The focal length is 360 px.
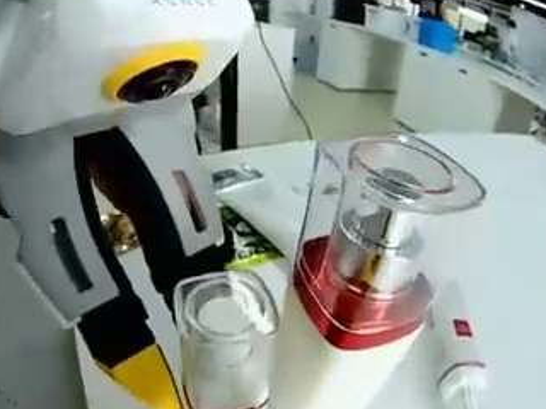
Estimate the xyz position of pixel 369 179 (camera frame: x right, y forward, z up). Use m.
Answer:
(0.022, 0.082, 0.006)

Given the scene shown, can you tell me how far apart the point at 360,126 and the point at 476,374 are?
2.679 meters

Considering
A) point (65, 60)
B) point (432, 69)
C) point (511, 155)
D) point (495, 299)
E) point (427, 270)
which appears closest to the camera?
point (65, 60)

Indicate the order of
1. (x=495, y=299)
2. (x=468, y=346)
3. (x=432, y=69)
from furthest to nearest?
1. (x=432, y=69)
2. (x=495, y=299)
3. (x=468, y=346)

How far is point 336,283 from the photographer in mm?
96

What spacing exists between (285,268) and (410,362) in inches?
4.86

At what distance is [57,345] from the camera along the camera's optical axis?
0.200 metres

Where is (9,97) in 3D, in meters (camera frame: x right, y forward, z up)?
(-0.060, 0.066, 0.029)

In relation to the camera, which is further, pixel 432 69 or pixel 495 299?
pixel 432 69

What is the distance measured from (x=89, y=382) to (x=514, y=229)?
491 millimetres

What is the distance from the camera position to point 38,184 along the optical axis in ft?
0.326

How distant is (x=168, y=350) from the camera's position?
0.210 m

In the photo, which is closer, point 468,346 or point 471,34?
point 468,346

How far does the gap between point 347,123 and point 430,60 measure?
89.1 cm

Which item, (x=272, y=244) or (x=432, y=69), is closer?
(x=272, y=244)

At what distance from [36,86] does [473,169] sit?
603mm

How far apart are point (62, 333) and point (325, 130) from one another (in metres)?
2.463

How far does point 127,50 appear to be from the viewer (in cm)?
6.6

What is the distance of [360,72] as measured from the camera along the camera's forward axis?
3523 millimetres

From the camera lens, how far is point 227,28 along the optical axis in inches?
3.23

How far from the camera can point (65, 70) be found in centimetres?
6.4

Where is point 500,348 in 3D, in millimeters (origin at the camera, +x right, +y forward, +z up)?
(194, 237, -105)

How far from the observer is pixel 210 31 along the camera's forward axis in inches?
3.09
